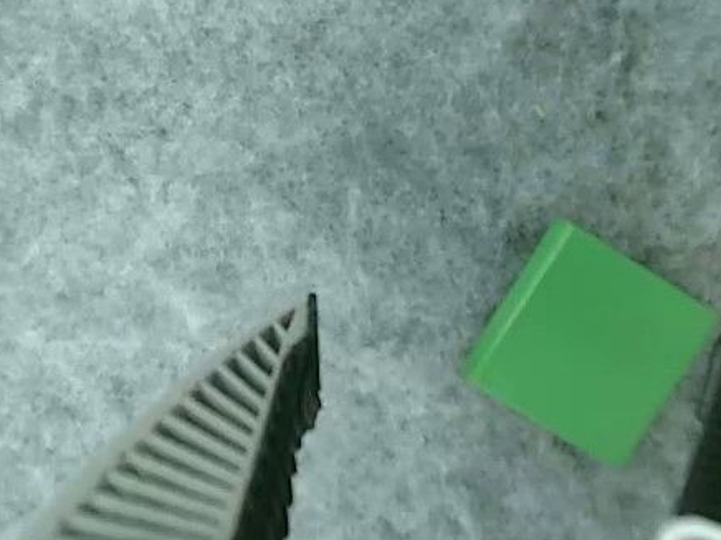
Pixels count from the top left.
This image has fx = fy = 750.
The green square at (592, 341) less wide than 2 centimetres? no
